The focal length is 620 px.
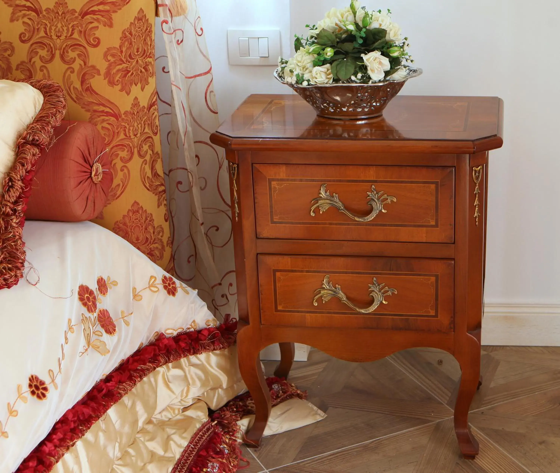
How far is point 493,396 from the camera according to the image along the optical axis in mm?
1612

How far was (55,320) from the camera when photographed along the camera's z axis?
1103 mm

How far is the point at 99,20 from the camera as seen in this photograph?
1309 mm

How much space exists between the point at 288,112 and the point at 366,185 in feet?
0.94

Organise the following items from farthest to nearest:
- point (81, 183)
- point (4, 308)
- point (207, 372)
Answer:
point (207, 372), point (81, 183), point (4, 308)

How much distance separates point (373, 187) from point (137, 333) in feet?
1.95

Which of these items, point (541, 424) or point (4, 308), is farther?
point (541, 424)

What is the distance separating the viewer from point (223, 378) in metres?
1.51

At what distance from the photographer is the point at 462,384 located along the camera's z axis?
1341 millimetres

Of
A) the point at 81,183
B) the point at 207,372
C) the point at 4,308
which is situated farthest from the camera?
the point at 207,372

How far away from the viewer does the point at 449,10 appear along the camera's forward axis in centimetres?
157

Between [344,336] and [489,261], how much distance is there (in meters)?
0.66

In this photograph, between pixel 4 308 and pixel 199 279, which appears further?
pixel 199 279

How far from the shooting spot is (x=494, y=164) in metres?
1.68

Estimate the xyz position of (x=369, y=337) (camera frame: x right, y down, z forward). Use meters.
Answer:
(0.19, 0.21, 1.31)

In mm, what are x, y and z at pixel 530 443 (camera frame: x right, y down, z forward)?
(581, 480, 1443)

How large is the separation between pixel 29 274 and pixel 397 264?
691 millimetres

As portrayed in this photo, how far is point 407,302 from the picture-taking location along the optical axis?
126 centimetres

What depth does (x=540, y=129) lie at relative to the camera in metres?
1.63

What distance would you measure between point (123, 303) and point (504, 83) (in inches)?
43.1

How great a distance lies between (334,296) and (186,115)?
590mm

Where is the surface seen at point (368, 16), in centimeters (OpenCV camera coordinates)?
(17, -42, 117)
